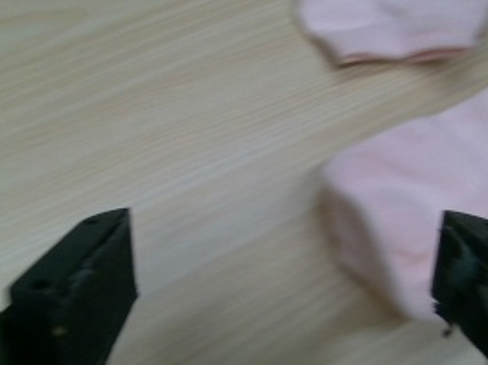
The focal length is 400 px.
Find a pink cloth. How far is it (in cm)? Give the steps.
Location: (371, 24)
Edges: (304, 27), (483, 27)
Apparent span = 483 - 304 = 179 px
True span: about 7.9 cm
Depth = focal length * true span / apparent span = 400 * 7.9 / 179 = 17.7 cm
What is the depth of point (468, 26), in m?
0.172
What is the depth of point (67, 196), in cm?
14.1
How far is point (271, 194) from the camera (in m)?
0.147
